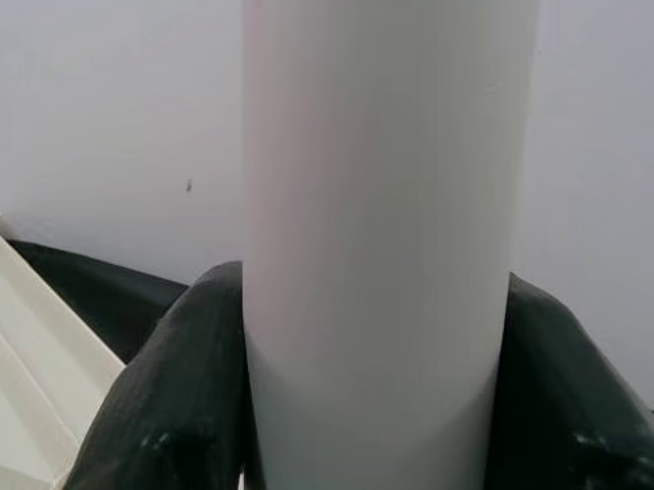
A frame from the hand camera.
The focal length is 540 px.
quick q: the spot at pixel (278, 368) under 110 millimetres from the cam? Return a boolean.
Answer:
true
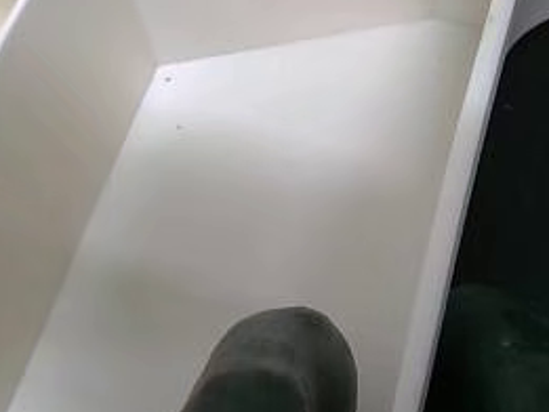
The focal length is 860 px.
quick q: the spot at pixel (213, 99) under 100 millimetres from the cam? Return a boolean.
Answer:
false
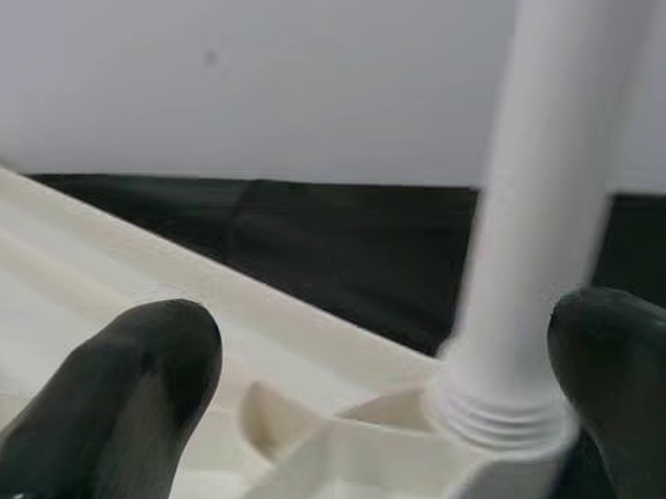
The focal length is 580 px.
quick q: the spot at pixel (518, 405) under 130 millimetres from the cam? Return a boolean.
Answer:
false
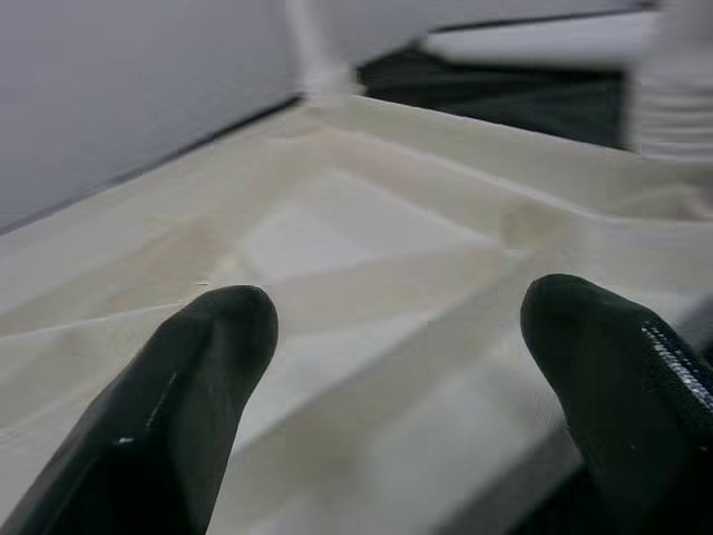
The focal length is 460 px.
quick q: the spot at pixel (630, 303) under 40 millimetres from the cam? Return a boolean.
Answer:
false
